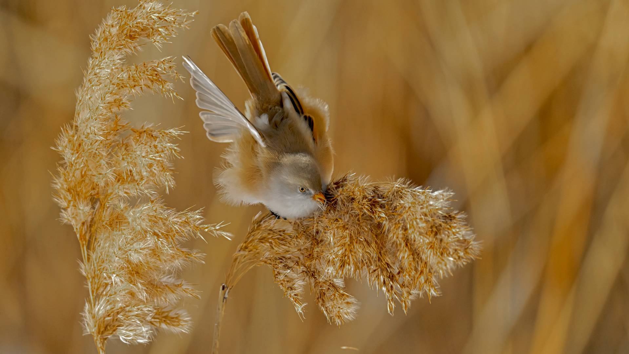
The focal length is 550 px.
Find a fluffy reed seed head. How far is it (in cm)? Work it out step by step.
Pixel: (362, 245)
Opposite edges: (231, 265), (471, 231)
Apparent span = √((471 - 231)² + (265 - 231)²) = 242 px
Actual span ≈ 16.0 cm
Depth = focal length × actual span / apparent span = 550 × 16.0 / 242 = 36.4 cm
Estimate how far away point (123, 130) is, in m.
0.382
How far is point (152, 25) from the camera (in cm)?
36.3
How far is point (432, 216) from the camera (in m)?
0.338
